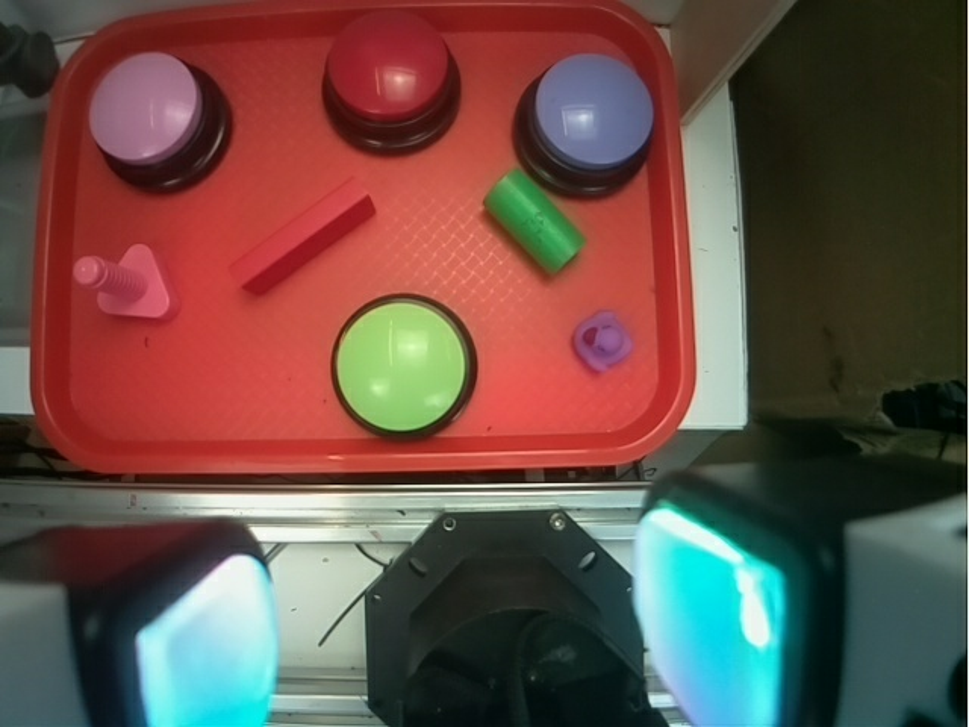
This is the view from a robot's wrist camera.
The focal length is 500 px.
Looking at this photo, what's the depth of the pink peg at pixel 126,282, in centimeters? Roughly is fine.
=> About 27 cm
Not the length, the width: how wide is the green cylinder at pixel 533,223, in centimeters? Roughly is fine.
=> About 3 cm
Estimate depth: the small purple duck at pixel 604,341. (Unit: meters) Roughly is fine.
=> About 0.29 m
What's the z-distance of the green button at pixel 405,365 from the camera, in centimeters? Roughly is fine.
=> About 27 cm
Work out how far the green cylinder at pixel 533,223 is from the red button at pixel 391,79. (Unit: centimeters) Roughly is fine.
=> About 12 cm
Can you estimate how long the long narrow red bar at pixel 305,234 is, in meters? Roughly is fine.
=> About 0.09 m
